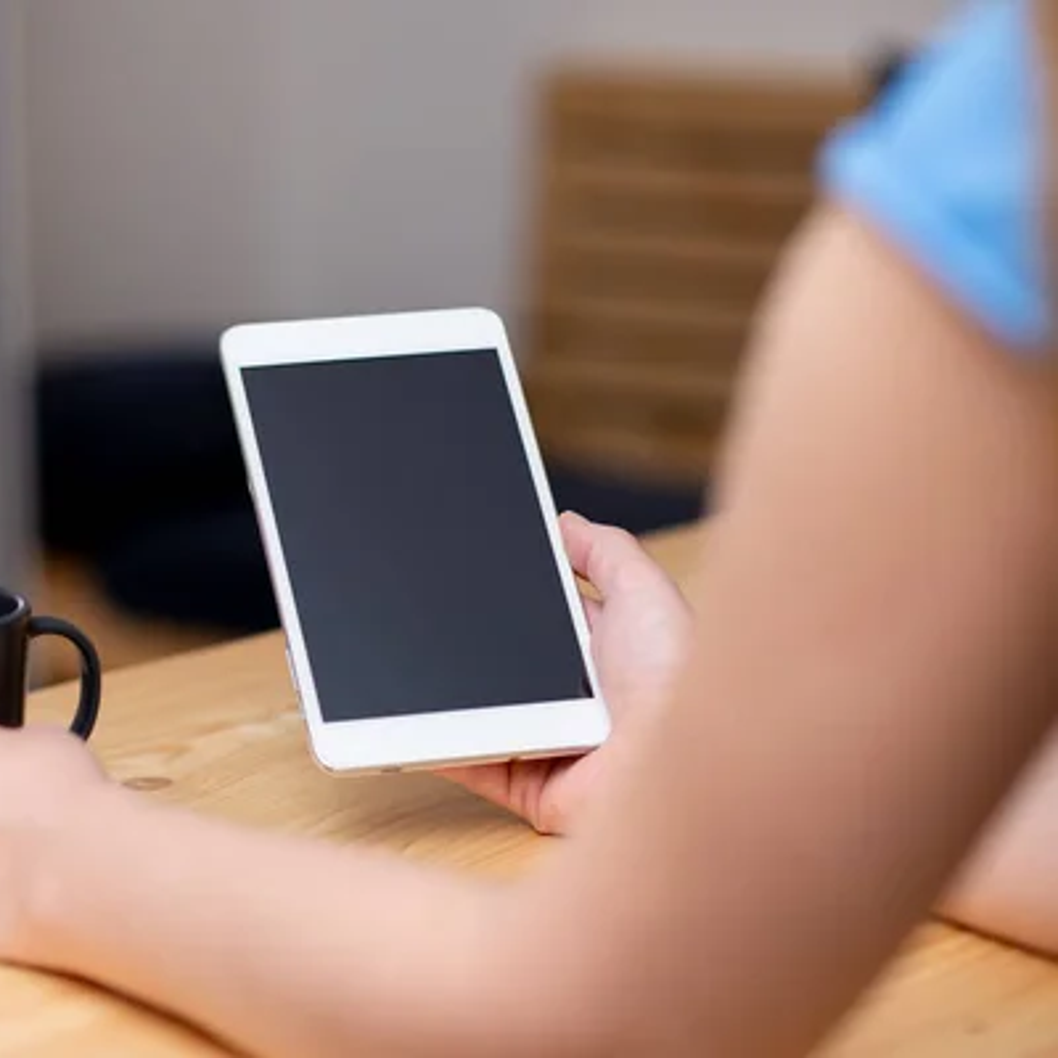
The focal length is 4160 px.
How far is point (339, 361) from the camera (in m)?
1.662
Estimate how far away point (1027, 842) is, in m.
1.524
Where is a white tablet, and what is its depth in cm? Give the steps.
Location: (413, 543)
Opposite edges: (329, 321), (488, 760)
Span in the image = sqrt((488 - 329)**2 + (760 - 321)**2) = 467 px
Real span ~ 18.3 cm
Depth = focal length * real span / span in the image = 4160 * 18.3 / 467 = 163.0 cm
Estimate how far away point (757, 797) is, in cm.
123.4
